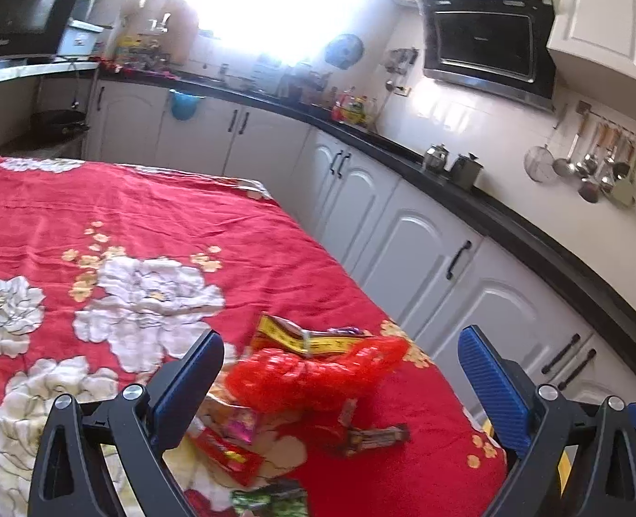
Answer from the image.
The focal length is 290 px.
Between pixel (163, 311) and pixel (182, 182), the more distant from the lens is pixel (182, 182).
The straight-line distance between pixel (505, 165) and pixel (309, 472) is 142.3 centimetres.
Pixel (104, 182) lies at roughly 40.0 centimetres from the camera.
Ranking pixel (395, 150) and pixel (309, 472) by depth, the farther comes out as pixel (395, 150).
